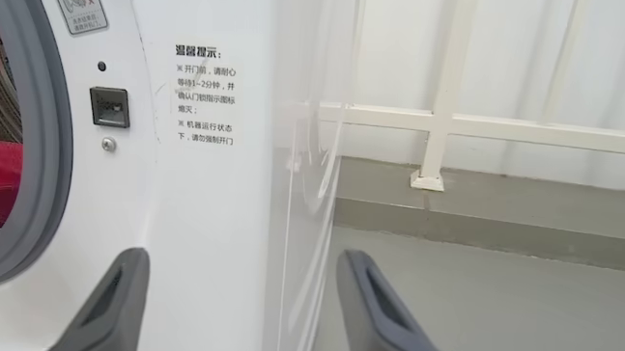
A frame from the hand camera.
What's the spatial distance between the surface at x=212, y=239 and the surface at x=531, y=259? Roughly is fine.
982 millimeters
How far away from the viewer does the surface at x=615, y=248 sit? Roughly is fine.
1060 millimeters
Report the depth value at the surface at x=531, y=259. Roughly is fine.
1082 millimeters
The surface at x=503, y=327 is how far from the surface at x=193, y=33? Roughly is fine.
818 millimeters
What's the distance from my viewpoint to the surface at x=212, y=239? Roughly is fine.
257 millimeters
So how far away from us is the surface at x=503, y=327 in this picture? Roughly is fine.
863 millimeters
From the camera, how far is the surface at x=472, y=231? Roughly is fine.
1099 millimeters
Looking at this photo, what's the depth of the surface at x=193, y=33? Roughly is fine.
217 millimeters
